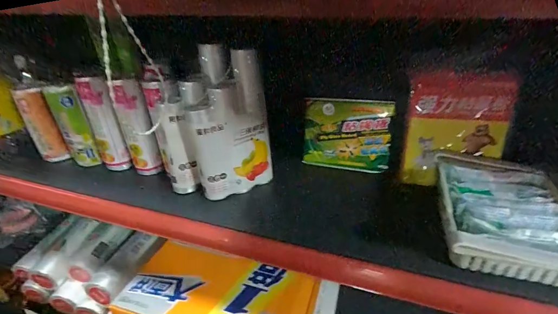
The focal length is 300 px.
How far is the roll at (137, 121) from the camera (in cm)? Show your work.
Opposite edges: (122, 79), (150, 175)
Actual size ~ 20.1 cm
Size in pixels = sqrt((150 - 122)**2 + (175 - 79)**2) = 100 px
Distance from the camera = focal length * actual size / size in pixels = 300 * 20.1 / 100 = 60.3 cm
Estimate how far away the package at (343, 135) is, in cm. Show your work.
Opposite edges: (304, 135), (390, 135)
Actual size ~ 17.6 cm
Size in pixels = 390 - 304 = 86 px
Distance from the camera = focal length * actual size / size in pixels = 300 * 17.6 / 86 = 61.4 cm
